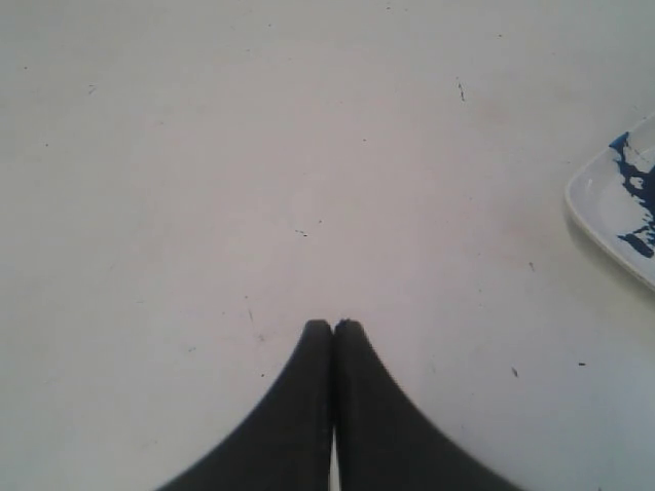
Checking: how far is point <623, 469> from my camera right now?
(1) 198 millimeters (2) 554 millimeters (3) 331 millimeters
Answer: (1)
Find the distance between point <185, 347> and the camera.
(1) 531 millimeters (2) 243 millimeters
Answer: (2)
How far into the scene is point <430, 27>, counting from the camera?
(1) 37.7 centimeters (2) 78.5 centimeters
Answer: (1)
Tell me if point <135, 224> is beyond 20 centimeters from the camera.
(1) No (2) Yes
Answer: (2)
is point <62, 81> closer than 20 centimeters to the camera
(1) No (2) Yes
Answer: (1)
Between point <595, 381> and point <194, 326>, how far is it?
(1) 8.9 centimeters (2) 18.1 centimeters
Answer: (2)
